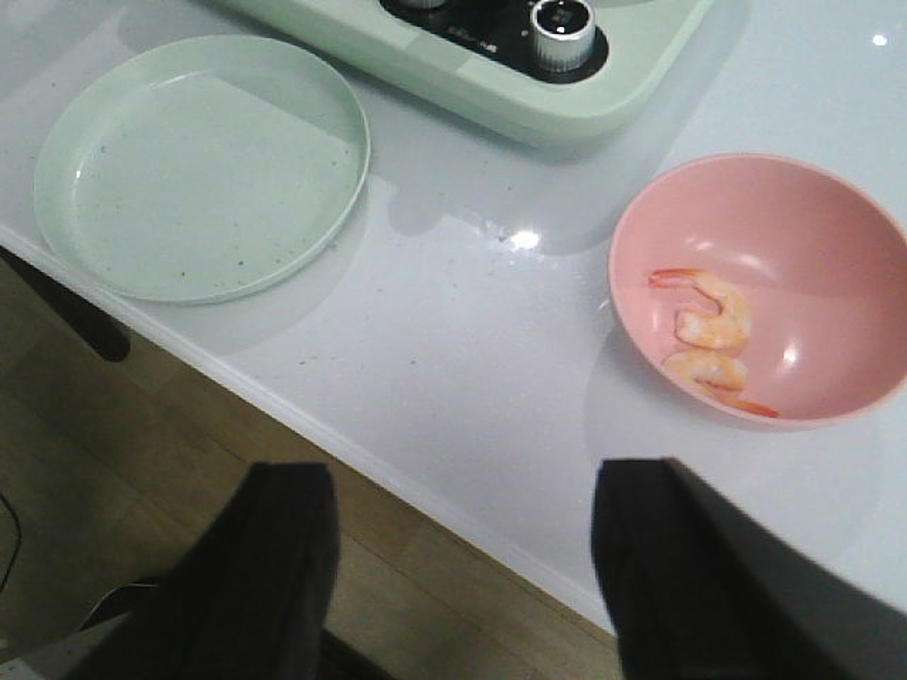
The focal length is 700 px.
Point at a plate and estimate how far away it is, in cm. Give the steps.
Pixel: (203, 170)
Opposite edges: (36, 169), (366, 169)
Apparent size = 366 − 36 = 330 px
Actual size ≈ 18.3 cm
Distance = focal length × actual size / apparent size = 700 × 18.3 / 330 = 38.8 cm
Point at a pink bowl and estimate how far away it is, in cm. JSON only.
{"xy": [804, 244], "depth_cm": 34.3}
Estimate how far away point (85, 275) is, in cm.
36.2
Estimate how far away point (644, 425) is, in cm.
33.7
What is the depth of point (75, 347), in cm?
124.4
